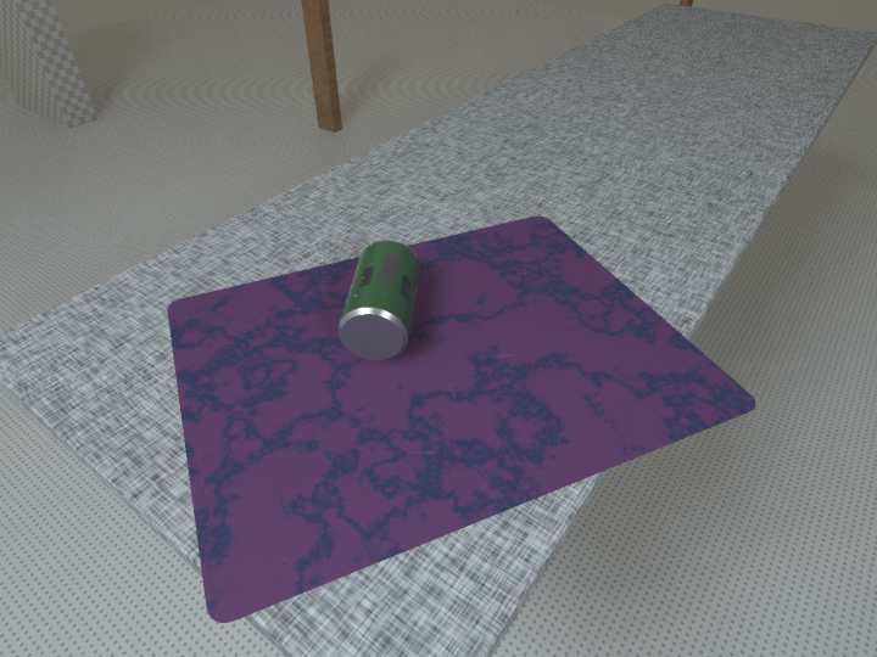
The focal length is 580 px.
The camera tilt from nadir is 49°.
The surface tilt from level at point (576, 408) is 0°.
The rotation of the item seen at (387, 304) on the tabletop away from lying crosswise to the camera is 86°.
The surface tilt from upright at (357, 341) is 0°.
